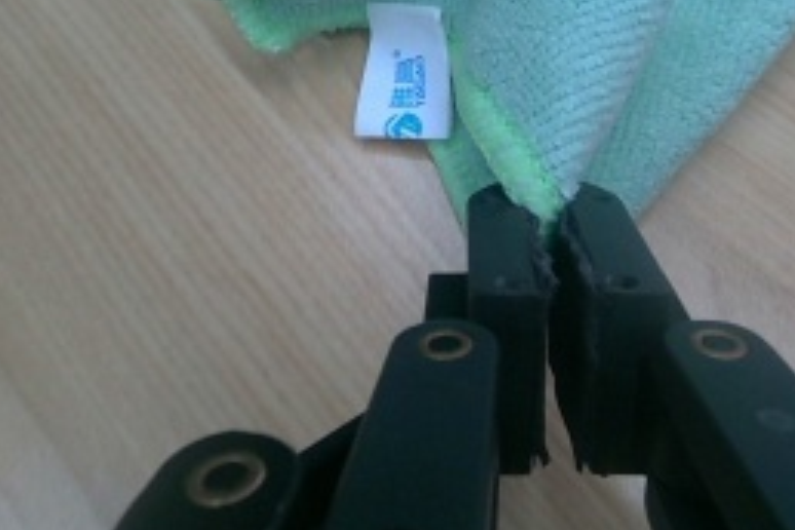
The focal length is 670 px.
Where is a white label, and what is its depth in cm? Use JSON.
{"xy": [399, 90], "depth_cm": 13.0}
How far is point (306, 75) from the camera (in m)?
0.151
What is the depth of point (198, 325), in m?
0.128
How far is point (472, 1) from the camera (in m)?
0.122
